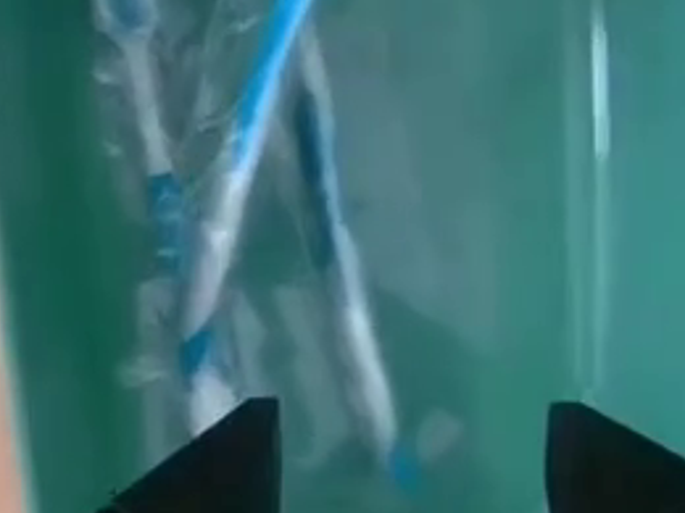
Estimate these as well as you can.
<question>Where along the depth axis is the spot at pixel [212, 345], counting from the camera, in centimeters? Roughly is fine. Spell it out.</question>
<answer>twenty-five centimetres</answer>
<question>Report the depth value at the spot at pixel [125, 453]. Measure in centimeters. Roughly is fine. Spell it out.</question>
<answer>twenty-five centimetres</answer>
<question>Which one is closer to the lens, the spot at pixel [367, 40] or the spot at pixel [40, 288], in this image?</question>
<answer>the spot at pixel [40, 288]</answer>
<question>Depth of the spot at pixel [404, 96] from the viewer, in centimeters? Roughly is fine. Spell it out.</question>
<answer>twenty-six centimetres</answer>
<question>Along the viewing direction, how far away is the spot at pixel [496, 280], in centimeters? Roughly is fine. Spell it out.</question>
<answer>twenty-seven centimetres</answer>
<question>Tell me the distance from the camera to the spot at pixel [122, 217]. Measure in centimeters. Roughly is fine. Spell it out.</question>
<answer>twenty-four centimetres</answer>
<question>How far is it from the spot at pixel [40, 288] over to the spot at pixel [122, 217], in centimeters? Roughly is fine. Spell it out.</question>
<answer>six centimetres</answer>
